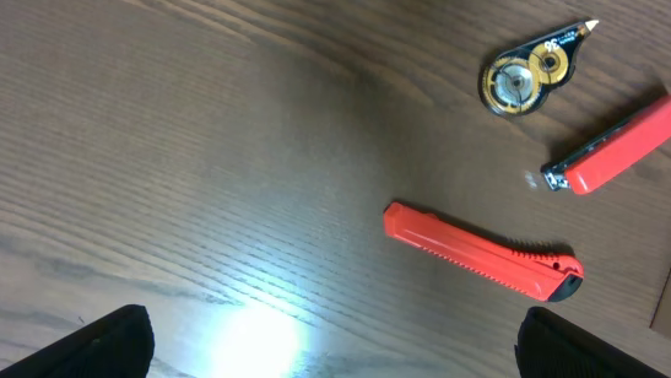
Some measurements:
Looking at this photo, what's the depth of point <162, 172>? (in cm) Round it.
28 cm.
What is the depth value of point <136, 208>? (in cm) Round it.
28 cm.
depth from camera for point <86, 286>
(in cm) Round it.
29 cm.
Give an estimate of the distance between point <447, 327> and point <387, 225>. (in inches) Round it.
4 in.
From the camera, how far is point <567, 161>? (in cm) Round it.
28 cm.
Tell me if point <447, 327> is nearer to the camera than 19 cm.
No.
